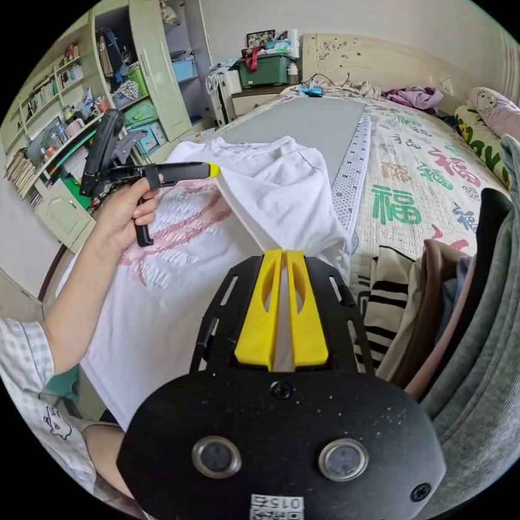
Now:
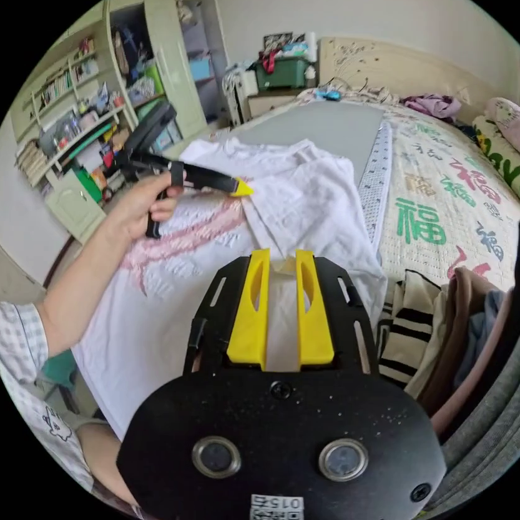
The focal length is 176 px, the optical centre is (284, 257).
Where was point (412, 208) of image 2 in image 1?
[387, 193]
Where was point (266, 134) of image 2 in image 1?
[249, 132]
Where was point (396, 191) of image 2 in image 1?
[373, 178]
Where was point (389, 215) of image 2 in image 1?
[365, 200]
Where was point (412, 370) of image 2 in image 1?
[392, 334]
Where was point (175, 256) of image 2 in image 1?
[170, 249]
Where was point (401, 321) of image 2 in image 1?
[378, 291]
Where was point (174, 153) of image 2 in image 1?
[161, 155]
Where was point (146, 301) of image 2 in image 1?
[146, 291]
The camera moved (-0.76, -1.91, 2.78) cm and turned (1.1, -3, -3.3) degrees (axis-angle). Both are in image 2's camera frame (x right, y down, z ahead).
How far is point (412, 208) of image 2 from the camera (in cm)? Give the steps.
In image 1: (387, 193)
Lens distortion: too large to triangulate
Estimated depth ≈ 27.6 cm
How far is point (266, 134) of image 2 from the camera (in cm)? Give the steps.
In image 1: (249, 132)
Lens distortion: too large to triangulate
Estimated depth ≈ 52.9 cm
